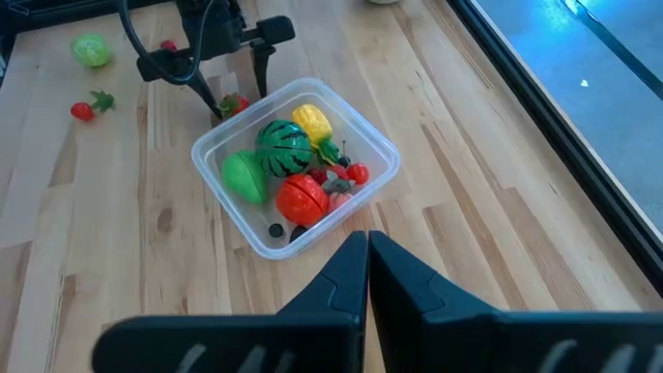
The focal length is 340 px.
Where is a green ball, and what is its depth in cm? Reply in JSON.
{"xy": [90, 50], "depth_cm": 48.9}
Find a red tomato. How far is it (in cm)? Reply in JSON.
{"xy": [303, 201], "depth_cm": 34.6}
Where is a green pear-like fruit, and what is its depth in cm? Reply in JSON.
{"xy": [242, 174], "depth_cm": 37.0}
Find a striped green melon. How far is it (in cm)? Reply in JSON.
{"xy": [284, 153], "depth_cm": 36.2}
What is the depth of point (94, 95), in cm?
47.5
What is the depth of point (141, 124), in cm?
45.8
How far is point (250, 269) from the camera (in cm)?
36.0
